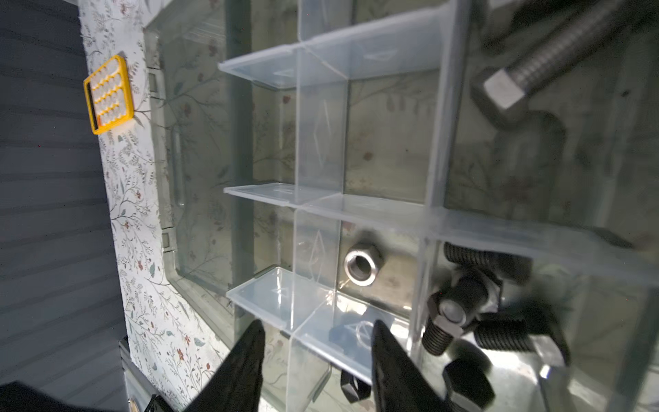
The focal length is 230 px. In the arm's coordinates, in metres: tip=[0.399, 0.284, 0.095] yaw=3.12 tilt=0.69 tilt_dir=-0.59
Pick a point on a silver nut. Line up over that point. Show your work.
Silver nut: pixel (364, 267)
Where the gripper would land: (375, 273)
Gap right in the picture ~ -0.010 m
Gap up in the picture ~ 0.000 m
Picture right, in the arm's axes = (cos(yaw), sin(yaw)) = (cos(3.12), sin(3.12)) = (-1.000, 0.022)
Picture up, in the arm's axes = (-sin(yaw), cos(yaw)) = (-0.022, -1.000)
Move = gap right * picture right + gap up * picture up = -0.010 * (-1.000, 0.022) + 0.000 * (-0.022, -1.000) = (0.010, 0.000) m
Target = tip + move = (0.399, 0.284) + (0.010, 0.000) = (0.409, 0.284) m
Distance to move = sqrt(0.010**2 + 0.000**2) = 0.010 m
Already lined up (within 0.02 m)? 0.010 < 0.02, so yes
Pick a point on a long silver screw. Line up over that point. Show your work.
Long silver screw: pixel (534, 68)
Where the gripper would land: (375, 273)
Gap right in the picture ~ 0.068 m
Gap up in the picture ~ 0.101 m
Picture right, in the arm's axes = (cos(yaw), sin(yaw)) = (cos(3.12), sin(3.12)) = (-1.000, 0.022)
Picture up, in the arm's axes = (-sin(yaw), cos(yaw)) = (-0.022, -1.000)
Move = gap right * picture right + gap up * picture up = 0.068 * (-1.000, 0.022) + 0.101 * (-0.022, -1.000) = (-0.070, -0.100) m
Target = tip + move = (0.399, 0.284) + (-0.070, -0.100) = (0.329, 0.184) m
Distance to move = sqrt((-0.070)**2 + (-0.100)**2) = 0.122 m
Already lined up (within 0.02 m)? 0.122 >= 0.02, so no
